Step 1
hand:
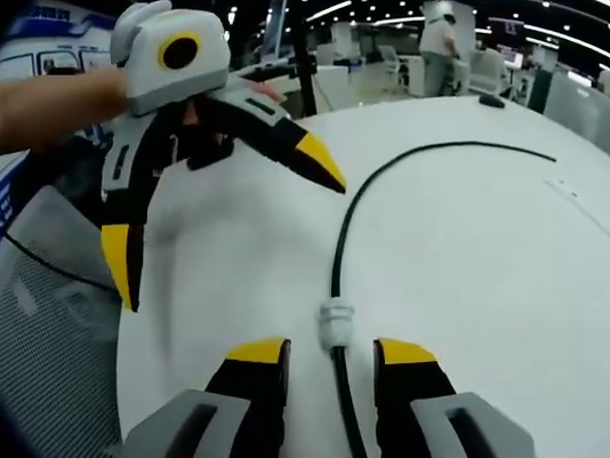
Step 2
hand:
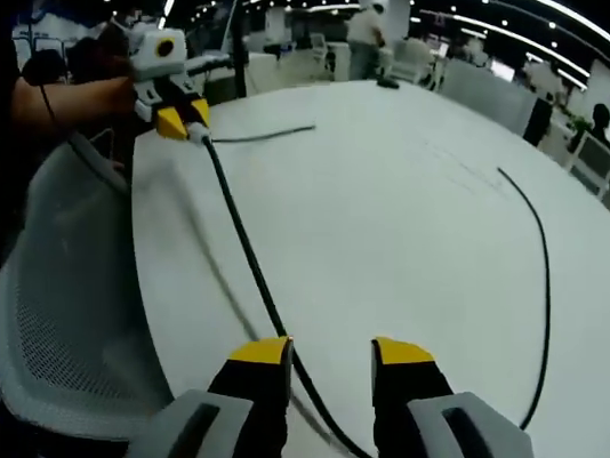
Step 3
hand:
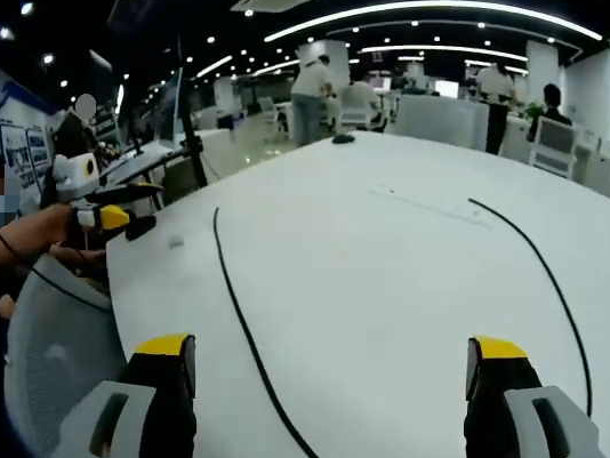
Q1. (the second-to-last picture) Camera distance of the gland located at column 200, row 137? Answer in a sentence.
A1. As far as I can tell, the gland located at column 200, row 137 is 21.4 cm from the camera.

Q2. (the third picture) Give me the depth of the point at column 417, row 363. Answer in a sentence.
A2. The camera is separated from the point at column 417, row 363 by 20.2 cm.

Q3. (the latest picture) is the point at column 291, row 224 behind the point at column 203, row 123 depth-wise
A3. nope

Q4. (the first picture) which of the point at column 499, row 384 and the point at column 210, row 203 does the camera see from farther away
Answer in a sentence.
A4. Between the point at column 499, row 384 and the point at column 210, row 203, the one lying at greater depth is the point at column 210, row 203.

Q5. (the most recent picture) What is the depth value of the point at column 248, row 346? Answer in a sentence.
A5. In camera coordinates, the point at column 248, row 346 has a depth of 25.2 cm.

